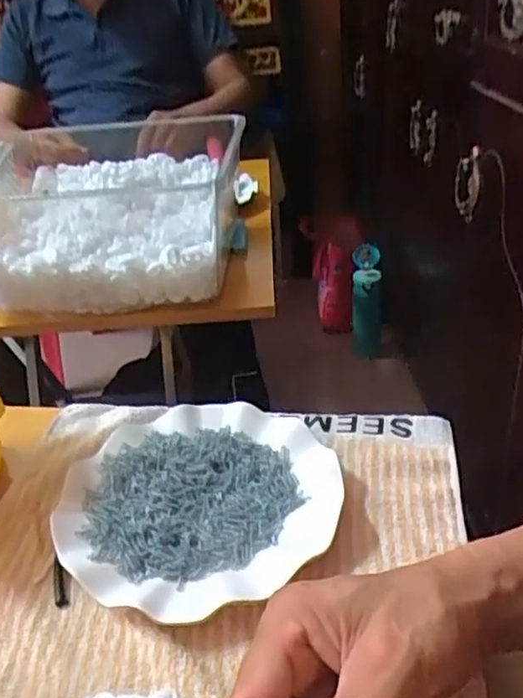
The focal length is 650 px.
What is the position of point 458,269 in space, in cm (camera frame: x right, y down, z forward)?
(50.0, -20.0, 165.5)

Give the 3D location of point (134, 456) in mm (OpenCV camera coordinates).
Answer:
(-90, 76, 453)

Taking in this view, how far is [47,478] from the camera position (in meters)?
0.479

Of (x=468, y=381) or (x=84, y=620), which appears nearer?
(x=84, y=620)

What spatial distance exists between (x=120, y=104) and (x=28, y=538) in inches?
46.90

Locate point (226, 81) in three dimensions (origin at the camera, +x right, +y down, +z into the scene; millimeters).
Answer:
(-75, -577, 1433)

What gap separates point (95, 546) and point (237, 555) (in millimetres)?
88

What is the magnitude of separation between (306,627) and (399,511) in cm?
18.3

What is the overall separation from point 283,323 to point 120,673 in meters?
1.513

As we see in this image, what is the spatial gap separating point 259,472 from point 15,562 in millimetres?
168

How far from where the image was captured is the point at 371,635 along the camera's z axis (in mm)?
252

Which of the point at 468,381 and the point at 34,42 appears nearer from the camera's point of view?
the point at 34,42

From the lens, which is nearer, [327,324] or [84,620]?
[84,620]

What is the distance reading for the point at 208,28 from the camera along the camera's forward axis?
1.292 meters

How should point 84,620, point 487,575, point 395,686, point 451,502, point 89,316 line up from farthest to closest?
1. point 89,316
2. point 451,502
3. point 84,620
4. point 487,575
5. point 395,686

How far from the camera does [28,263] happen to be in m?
0.667

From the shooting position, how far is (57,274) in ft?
2.191

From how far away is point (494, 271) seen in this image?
5.392 feet

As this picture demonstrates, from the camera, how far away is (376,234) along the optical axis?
1.548 m

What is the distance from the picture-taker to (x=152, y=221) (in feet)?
2.465

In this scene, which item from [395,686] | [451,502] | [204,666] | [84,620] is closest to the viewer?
[395,686]

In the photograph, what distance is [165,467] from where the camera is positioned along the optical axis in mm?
447

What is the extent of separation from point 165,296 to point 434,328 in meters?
1.233
